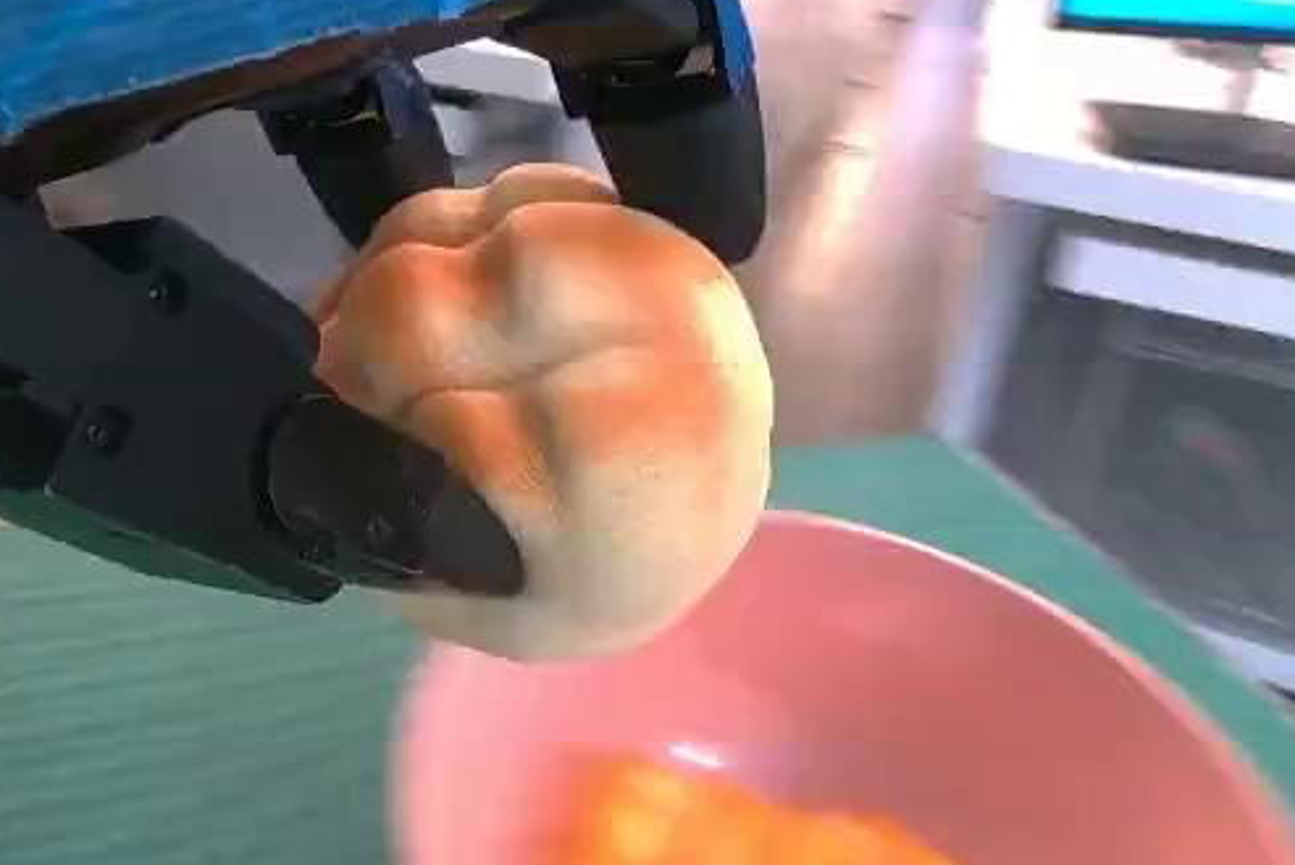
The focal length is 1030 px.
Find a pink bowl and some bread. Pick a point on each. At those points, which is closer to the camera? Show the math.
Pink bowl: pixel (860, 671), depth ~ 31.5 cm
Bread: pixel (613, 424), depth ~ 13.2 cm
Comparison: 13.2 < 31.5
Closer: bread
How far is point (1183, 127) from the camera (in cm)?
105.1
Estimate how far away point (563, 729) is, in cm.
28.4
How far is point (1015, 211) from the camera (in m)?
1.15
